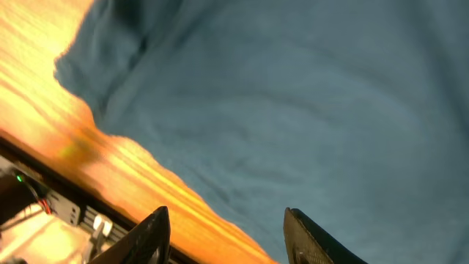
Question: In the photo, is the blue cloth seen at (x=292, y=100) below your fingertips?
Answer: no

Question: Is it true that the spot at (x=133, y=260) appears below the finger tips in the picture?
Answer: yes

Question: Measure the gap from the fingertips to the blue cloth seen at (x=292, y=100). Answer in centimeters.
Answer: 14.3

